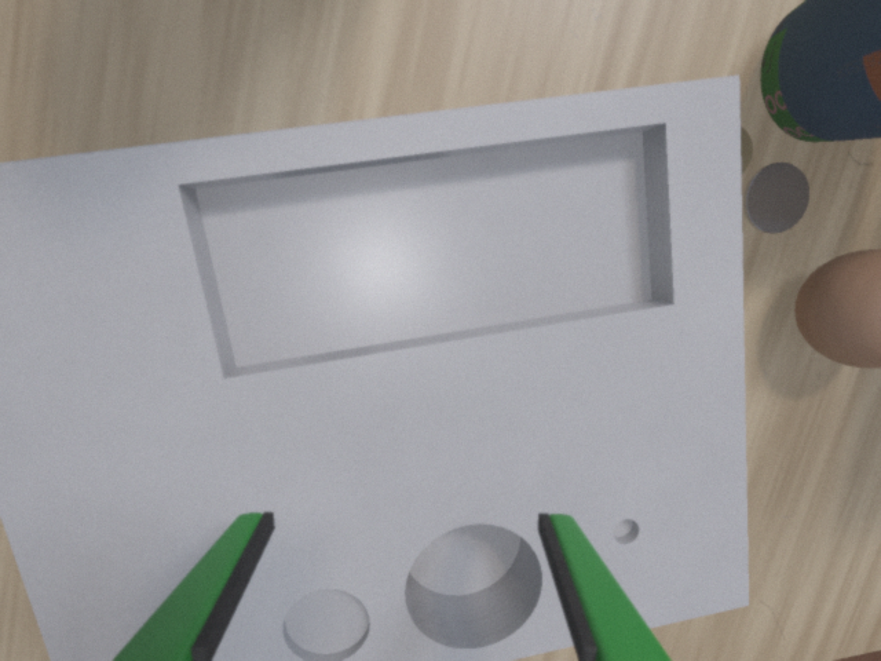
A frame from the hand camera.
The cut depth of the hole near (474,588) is 2.4 cm.
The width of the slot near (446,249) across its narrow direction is 4.9 cm.
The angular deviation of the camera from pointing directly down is 13 deg.
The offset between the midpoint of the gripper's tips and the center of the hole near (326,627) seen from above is 5.3 cm.
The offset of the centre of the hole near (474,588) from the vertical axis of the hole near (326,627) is 4.5 cm.
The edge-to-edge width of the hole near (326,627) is 2.5 cm.
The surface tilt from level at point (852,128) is 85 deg.
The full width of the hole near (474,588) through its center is 4.2 cm.
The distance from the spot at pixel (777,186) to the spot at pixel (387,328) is 14.6 cm.
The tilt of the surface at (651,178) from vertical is 1 deg.
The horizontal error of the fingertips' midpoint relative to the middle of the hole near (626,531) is 7.3 cm.
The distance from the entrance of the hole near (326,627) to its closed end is 0.4 cm.
